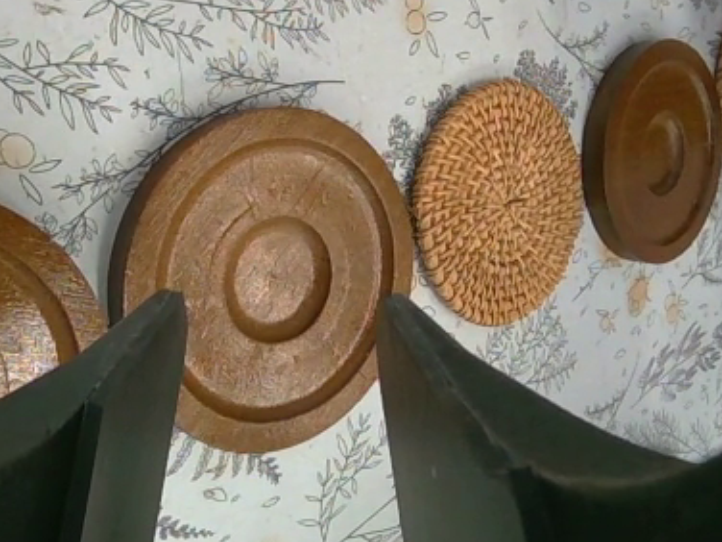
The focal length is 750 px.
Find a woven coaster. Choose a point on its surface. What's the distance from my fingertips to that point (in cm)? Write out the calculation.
Where the fingertips would meet: at (278, 305), depth: about 14.9 cm
Woven coaster: at (498, 177), depth: about 29.7 cm
Forward = object depth - fingertip depth = 29.7 - 14.9 = 14.8 cm
Right of the fingertips: about 8.4 cm
Down from the fingertips: about -3.2 cm
Total distance = sqrt(forward^2 + right^2 + down^2) = sqrt(14.8^2 + 8.4^2 + (-3.2)^2) = 17.3 cm
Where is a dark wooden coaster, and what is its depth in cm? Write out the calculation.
Pixel: (651, 143)
Edge pixels: (651, 43), (651, 262)
Apparent size = 262 - 43 = 219 px
Physical size: about 10.4 cm
Distance = focal length * physical size / apparent size = 750 * 10.4 / 219 = 35.6 cm
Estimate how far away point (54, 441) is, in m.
0.076
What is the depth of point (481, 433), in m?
0.080
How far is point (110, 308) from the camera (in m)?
0.211
